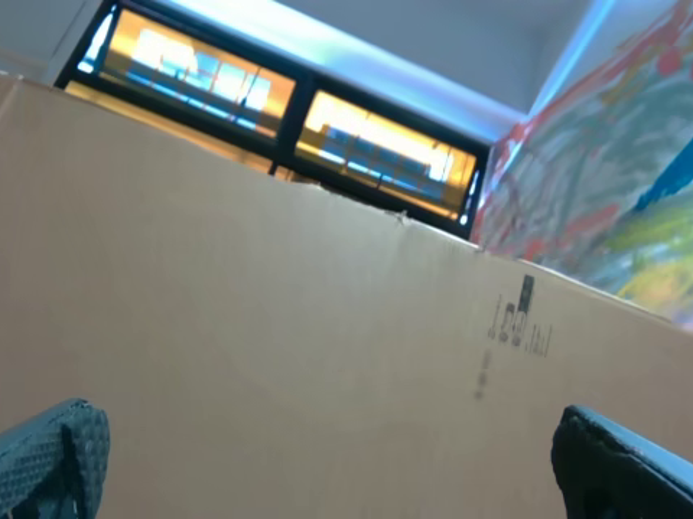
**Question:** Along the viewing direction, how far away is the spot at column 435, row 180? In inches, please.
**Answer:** 147.9 inches

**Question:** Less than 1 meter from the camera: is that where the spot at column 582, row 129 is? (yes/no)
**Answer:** No

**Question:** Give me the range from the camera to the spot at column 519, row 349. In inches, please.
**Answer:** 30.8 inches

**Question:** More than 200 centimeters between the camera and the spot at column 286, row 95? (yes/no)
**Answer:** Yes

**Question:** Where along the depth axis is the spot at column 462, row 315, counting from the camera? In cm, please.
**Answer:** 77.4 centimeters

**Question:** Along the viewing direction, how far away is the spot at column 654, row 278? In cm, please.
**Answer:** 199.1 centimeters

